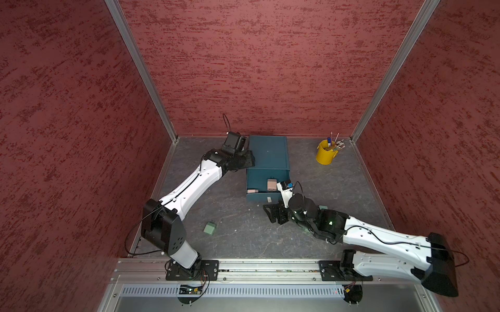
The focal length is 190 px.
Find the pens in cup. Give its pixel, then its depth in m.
(336, 144), 0.973 m
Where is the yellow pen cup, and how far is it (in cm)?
(324, 156), 105.9 cm
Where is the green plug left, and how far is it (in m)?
(210, 228), 0.842 m
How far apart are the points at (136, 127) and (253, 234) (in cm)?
73.6
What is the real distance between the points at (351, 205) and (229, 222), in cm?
60.9
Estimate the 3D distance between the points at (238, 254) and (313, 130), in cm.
85.8
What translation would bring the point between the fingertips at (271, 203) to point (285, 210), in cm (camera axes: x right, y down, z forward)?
4.1, -0.2, -9.8
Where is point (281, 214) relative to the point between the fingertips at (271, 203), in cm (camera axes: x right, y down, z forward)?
2.6, 1.0, -10.3
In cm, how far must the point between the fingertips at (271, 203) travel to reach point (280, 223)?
11.3
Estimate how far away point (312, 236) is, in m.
0.847
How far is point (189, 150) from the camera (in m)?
1.157
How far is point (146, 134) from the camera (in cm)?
96.5
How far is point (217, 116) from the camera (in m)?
1.152
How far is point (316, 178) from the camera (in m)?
1.040
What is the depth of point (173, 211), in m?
0.440
